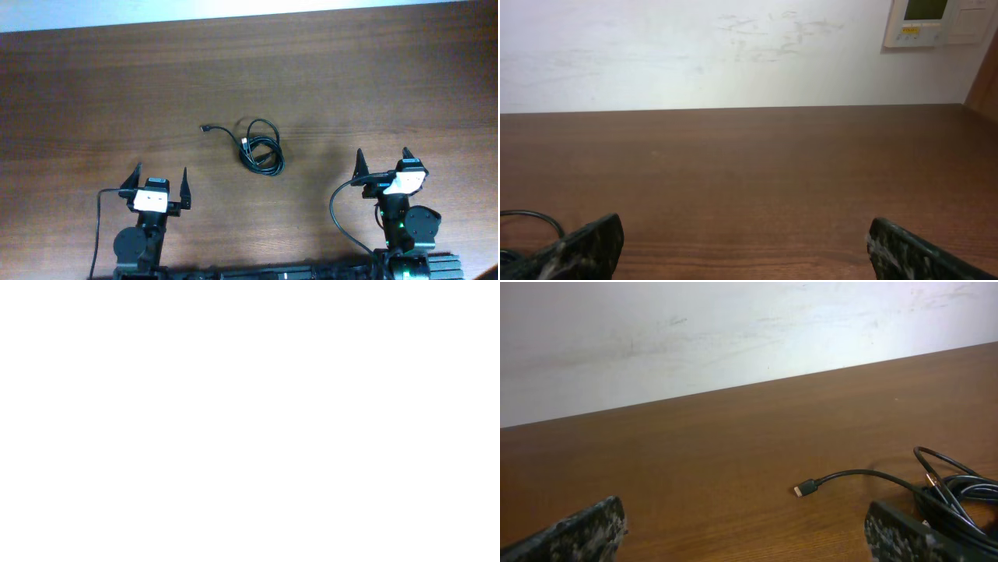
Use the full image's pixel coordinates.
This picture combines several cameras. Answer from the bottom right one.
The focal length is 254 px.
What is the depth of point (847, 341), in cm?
61.1
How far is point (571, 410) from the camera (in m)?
0.602
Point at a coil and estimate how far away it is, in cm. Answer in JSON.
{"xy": [956, 492], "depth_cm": 26.2}
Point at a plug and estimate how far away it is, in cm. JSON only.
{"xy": [805, 488], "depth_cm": 31.5}
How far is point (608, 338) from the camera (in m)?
0.536
